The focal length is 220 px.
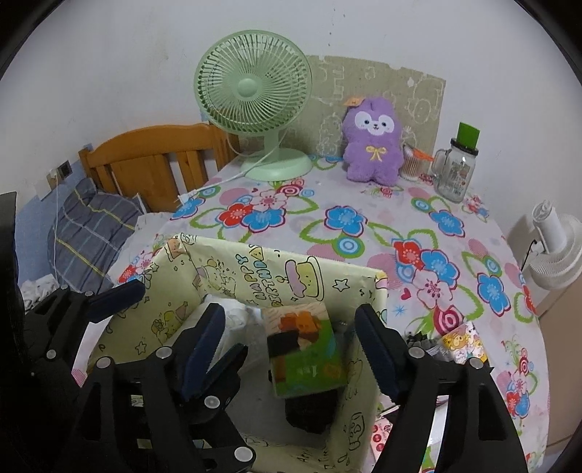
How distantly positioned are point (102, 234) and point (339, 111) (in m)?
0.913

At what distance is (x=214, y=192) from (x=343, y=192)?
0.274m

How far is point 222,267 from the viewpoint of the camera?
0.209 m

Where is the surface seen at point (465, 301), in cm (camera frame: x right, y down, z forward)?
(25.0, 7.4, 24.0)

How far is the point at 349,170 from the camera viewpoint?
469 mm

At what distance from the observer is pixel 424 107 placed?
1.354ft

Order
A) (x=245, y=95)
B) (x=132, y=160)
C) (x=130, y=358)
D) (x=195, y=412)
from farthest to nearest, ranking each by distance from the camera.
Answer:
(x=132, y=160), (x=245, y=95), (x=130, y=358), (x=195, y=412)

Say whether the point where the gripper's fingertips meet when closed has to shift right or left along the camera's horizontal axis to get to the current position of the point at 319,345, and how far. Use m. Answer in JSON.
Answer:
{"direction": "right", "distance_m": 0.021}

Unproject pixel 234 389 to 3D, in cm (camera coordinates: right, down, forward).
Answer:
(-2.7, 6.9, 9.2)

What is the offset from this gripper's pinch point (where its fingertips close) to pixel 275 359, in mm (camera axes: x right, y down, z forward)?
(-11, 42, 17)

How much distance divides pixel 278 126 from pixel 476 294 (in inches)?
17.80

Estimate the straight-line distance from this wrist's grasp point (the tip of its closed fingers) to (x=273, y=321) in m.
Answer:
0.044

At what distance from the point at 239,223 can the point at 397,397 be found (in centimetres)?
35.1

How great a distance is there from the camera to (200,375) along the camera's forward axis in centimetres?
7.5

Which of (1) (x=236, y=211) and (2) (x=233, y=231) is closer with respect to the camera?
(2) (x=233, y=231)

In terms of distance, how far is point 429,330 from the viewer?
0.718 feet

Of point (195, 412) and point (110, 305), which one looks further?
point (110, 305)

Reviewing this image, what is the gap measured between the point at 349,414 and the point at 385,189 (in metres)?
0.450

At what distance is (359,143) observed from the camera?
434mm

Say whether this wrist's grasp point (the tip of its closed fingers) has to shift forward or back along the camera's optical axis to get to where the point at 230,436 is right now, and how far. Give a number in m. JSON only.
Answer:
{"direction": "back", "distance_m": 0.064}

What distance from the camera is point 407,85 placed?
390 millimetres

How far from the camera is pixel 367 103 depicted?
431mm

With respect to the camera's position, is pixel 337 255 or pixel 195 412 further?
pixel 337 255

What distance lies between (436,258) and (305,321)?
261mm

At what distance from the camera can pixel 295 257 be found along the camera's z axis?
0.582ft

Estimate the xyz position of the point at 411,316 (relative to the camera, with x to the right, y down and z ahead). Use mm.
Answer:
(149, 82, 236)

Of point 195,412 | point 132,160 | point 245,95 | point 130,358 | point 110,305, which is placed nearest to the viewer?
point 195,412
